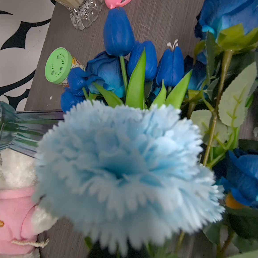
i need the depth for the spot at (x=35, y=21)

Around 0.395 m

Let me know the depth of the spot at (x=73, y=14).

Around 0.316 m

How far away from the viewer does the spot at (x=223, y=164) sit?

Around 0.155 m

Depth order question: does the spot at (x=215, y=138) come after the spot at (x=5, y=181) going away from the camera? Return a boolean.

False

